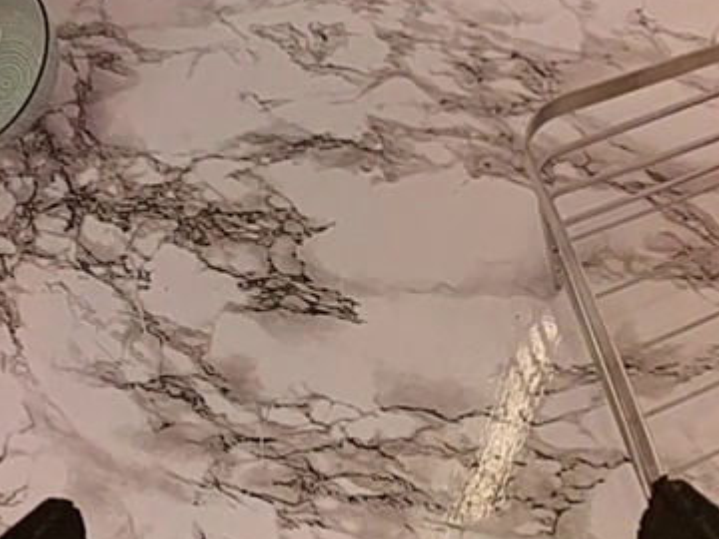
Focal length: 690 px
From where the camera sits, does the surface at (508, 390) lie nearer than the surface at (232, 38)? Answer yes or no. Yes
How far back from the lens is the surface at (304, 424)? Looks like 13.0 inches.
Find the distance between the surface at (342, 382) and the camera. About 13.2 inches from the camera.
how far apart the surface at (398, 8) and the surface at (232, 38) About 4.4 inches.
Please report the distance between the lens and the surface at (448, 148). About 14.9 inches.
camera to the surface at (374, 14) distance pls Estimated at 16.8 inches.
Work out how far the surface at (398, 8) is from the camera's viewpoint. Looks like 16.7 inches.
